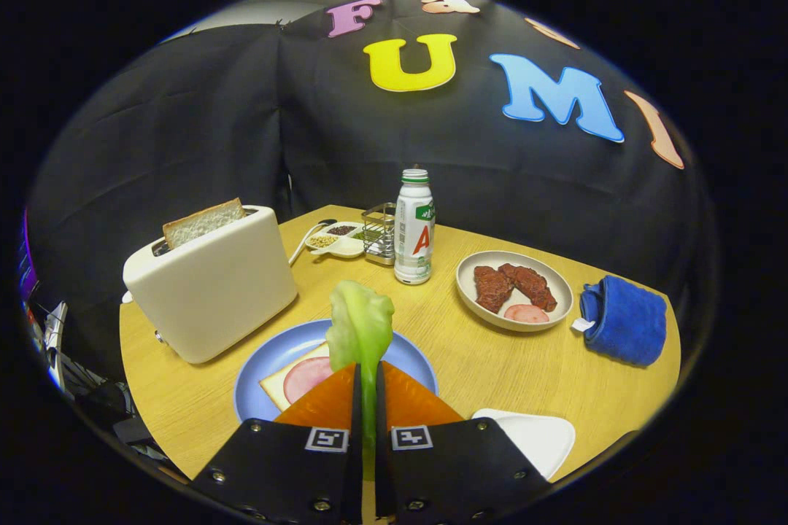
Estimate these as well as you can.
If a tool must reach the cream toaster from the side facing the white bottle near x=414, y=232, is that right or left, from the camera's view?
Answer:
right
Facing the camera, which way do I nudge the cream toaster so it gets nearer the white bottle near x=414, y=232, my right or left?
Answer:
left
